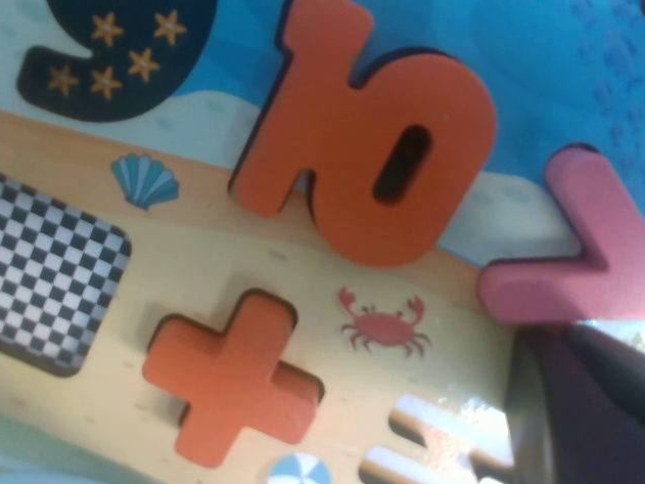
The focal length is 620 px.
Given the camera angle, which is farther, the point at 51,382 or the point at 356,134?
the point at 51,382

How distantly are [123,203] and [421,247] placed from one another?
59 millimetres

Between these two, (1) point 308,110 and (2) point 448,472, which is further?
(2) point 448,472

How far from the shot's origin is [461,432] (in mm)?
134

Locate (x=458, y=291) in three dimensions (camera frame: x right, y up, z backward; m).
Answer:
(0.027, -0.010, -0.125)

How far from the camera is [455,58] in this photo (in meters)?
0.113

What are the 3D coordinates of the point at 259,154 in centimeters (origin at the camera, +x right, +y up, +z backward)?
(-1.2, 1.6, -11.5)

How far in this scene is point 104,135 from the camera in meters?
0.118

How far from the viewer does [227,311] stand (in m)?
0.127

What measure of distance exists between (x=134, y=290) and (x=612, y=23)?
10.4 cm

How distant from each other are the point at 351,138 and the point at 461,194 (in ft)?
0.077

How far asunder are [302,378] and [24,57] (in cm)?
8.2

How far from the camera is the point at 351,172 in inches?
4.52

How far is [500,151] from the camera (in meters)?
0.118

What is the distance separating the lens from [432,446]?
0.442 feet

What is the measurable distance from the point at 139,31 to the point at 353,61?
0.039 metres

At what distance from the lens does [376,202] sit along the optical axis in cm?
11.6

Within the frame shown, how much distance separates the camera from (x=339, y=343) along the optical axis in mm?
129

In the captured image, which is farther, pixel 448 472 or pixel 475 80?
pixel 448 472

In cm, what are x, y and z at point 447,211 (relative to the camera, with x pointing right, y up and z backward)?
(2.4, 0.6, -11.7)

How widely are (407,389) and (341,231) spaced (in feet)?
0.127
